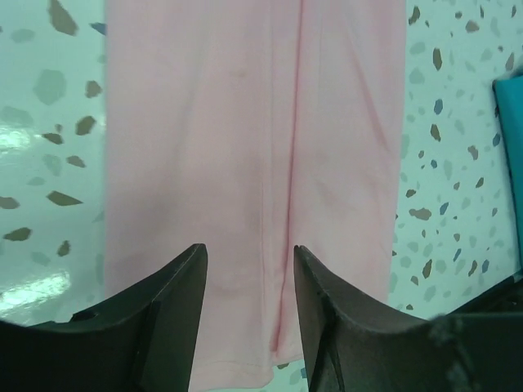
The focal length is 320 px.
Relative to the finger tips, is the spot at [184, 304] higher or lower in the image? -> The spot at [184, 304] is lower in the image.
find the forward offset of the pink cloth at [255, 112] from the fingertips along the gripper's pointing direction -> 126 mm in the pointing direction.
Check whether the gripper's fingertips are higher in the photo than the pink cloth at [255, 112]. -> No.
